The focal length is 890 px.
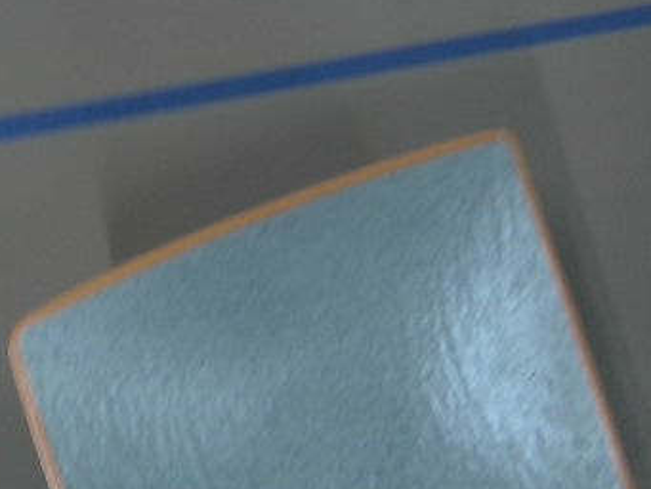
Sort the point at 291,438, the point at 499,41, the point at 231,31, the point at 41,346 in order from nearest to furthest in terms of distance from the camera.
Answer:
the point at 41,346
the point at 291,438
the point at 231,31
the point at 499,41

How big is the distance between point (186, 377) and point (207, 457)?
0.03 m

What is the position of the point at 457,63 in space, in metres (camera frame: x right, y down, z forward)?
(0.062, -0.085, 0.420)

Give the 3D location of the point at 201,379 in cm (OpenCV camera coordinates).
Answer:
(-4.9, 5.3, 34.7)

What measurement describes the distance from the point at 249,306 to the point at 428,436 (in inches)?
3.76

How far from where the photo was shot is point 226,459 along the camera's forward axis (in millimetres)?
353

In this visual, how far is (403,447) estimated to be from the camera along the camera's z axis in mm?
375

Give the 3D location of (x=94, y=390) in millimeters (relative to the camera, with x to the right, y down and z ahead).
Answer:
(-85, 54, 325)

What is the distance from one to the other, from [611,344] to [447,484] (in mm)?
123

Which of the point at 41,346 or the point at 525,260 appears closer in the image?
the point at 41,346

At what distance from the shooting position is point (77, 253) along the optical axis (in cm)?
37.5

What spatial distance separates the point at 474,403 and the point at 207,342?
0.12m

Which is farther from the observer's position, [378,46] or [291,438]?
[378,46]

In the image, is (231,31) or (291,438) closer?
(291,438)

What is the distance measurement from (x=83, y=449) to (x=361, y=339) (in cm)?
11.7

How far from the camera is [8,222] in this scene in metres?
0.37

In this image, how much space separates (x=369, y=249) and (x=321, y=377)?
5.6cm

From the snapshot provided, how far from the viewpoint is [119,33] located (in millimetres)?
377

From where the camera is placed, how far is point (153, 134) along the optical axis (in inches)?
15.06

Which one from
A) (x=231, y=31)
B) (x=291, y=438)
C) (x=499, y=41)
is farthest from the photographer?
(x=499, y=41)

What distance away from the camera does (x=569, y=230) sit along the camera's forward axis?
17.28 inches

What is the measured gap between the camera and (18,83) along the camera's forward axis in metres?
0.37

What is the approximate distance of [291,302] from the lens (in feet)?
1.16
